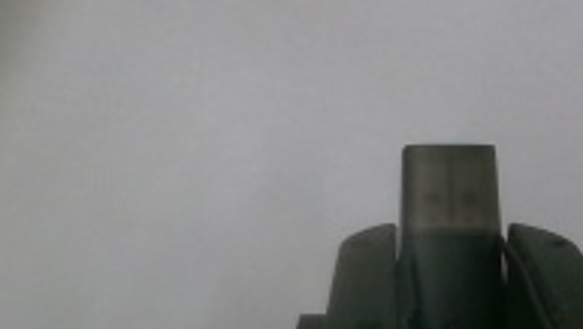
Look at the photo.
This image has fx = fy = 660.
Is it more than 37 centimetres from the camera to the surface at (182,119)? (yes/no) no
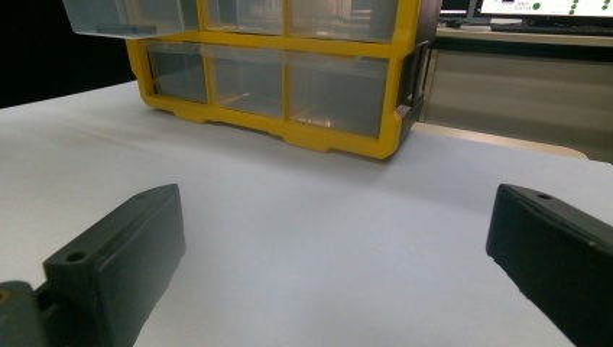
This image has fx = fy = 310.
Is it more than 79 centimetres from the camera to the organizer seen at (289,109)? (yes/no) no
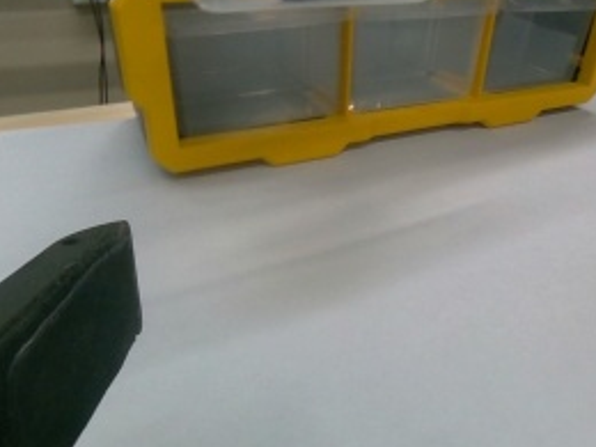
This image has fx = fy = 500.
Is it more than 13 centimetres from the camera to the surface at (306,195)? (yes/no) yes
